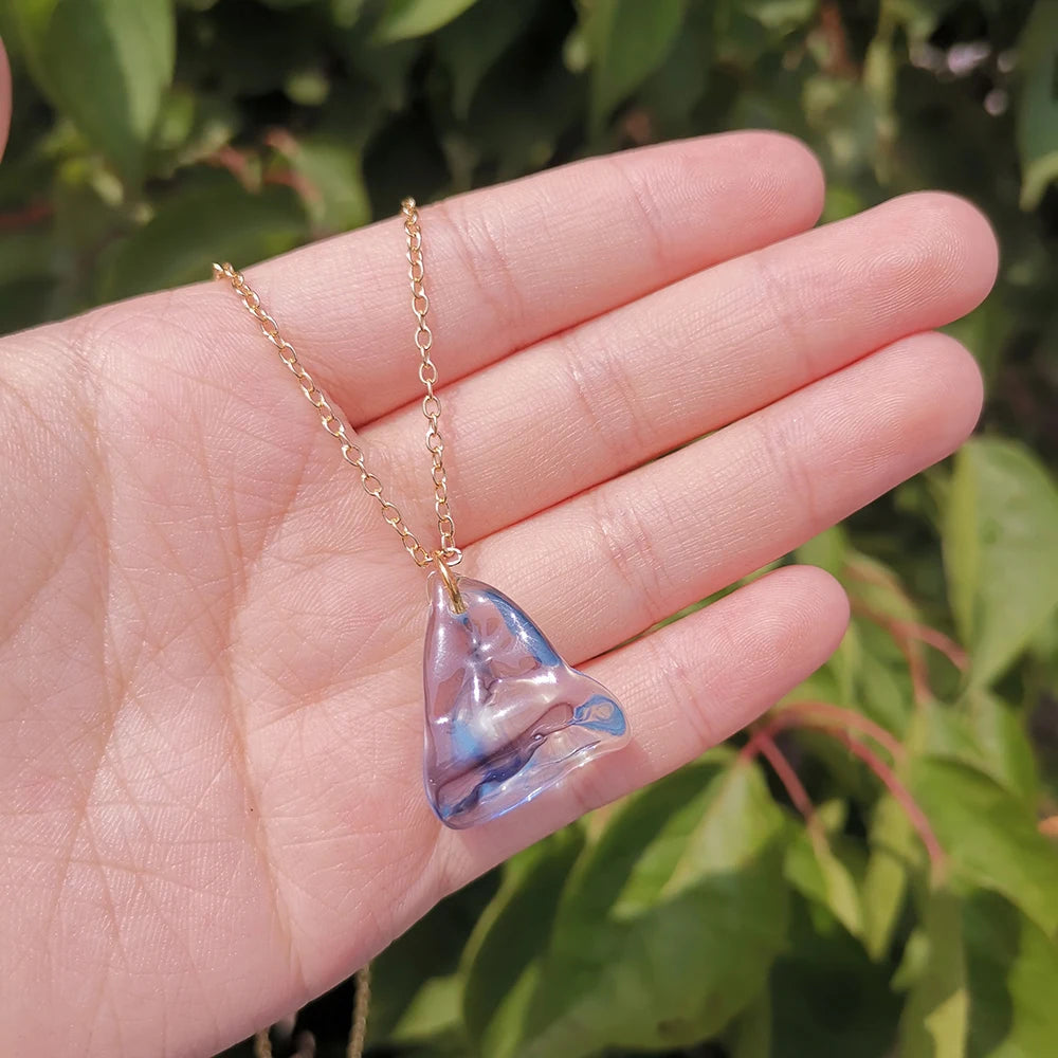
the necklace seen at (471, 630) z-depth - 19.2 centimetres
